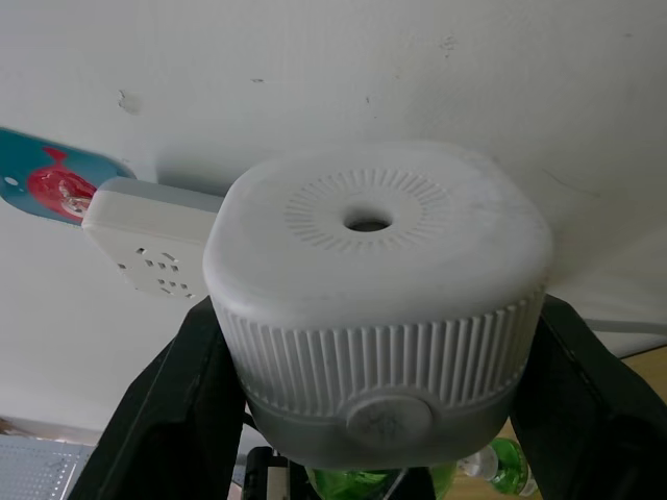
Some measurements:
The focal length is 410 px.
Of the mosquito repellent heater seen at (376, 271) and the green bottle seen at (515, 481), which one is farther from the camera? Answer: the green bottle
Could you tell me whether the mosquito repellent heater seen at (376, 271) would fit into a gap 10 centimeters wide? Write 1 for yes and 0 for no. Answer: 1
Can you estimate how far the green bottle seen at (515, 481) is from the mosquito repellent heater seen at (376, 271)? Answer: approximately 35.8 centimeters
